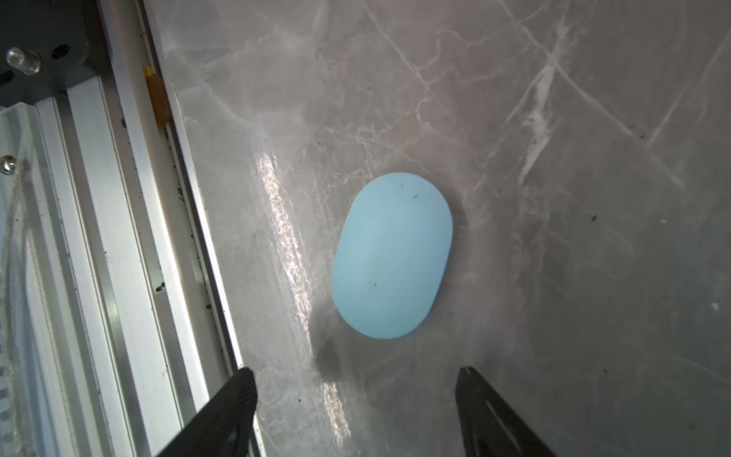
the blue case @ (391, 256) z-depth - 10 cm
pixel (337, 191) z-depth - 13 cm
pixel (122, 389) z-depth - 14 cm
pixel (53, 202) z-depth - 15 cm
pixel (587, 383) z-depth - 12 cm
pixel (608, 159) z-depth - 12 cm
